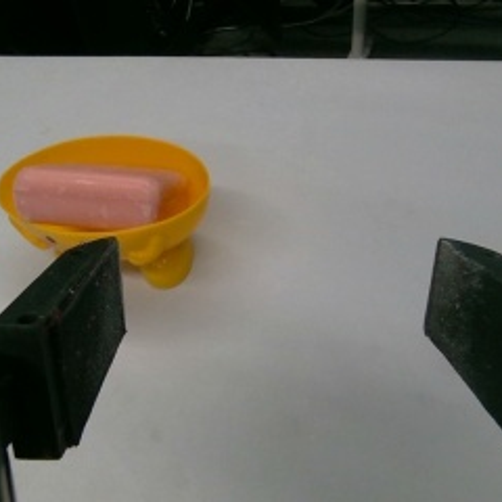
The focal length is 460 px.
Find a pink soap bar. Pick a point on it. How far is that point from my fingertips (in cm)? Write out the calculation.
Where the fingertips would meet: pixel (273, 277), depth ≈ 11.2 cm
Pink soap bar: pixel (95, 197), depth ≈ 21.6 cm
Ahead = object depth − fingertip depth = 21.6 − 11.2 = 10.4 cm
Right of the fingertips ≈ -7.7 cm
Down from the fingertips ≈ -3.2 cm
Distance = √(ahead² + right² + down²) = √(10.4² + (-7.7)² + (-3.2)²) = 13.3 cm
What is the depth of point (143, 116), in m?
0.381
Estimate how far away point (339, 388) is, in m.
0.209
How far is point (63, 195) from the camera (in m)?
0.219
